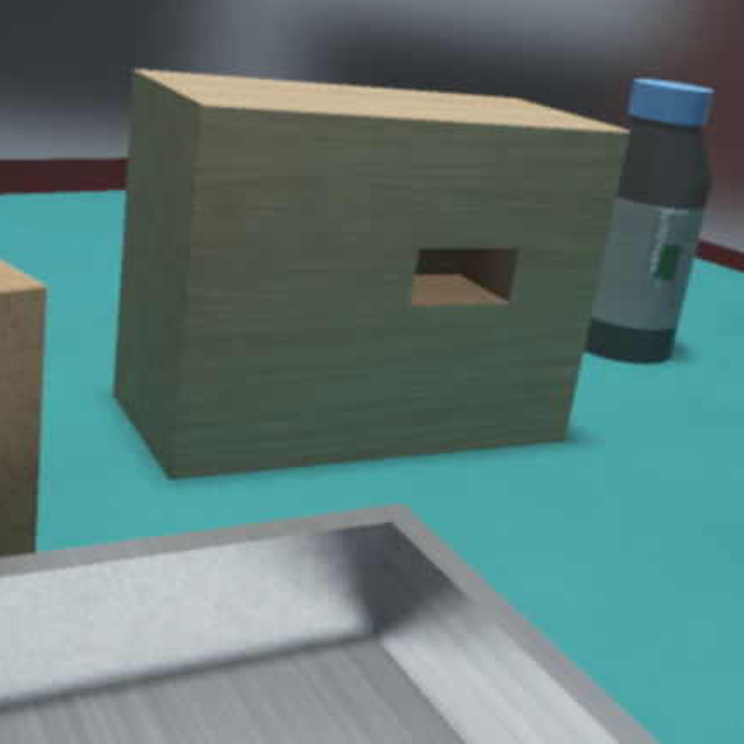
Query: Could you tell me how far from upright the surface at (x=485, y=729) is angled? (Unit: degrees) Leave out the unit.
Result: 0
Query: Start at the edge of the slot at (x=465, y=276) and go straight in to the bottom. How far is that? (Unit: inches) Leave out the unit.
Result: 1.1
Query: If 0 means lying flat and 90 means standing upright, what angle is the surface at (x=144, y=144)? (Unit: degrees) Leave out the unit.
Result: 90
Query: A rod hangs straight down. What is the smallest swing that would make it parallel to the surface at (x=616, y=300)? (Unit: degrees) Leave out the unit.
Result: 0
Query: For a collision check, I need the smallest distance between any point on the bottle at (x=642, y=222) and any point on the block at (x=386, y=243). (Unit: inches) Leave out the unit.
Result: 2.7
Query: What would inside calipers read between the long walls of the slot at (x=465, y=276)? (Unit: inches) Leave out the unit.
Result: 0.7
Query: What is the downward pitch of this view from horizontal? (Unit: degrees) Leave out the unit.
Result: 20
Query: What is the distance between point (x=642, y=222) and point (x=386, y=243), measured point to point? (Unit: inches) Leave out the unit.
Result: 6.4
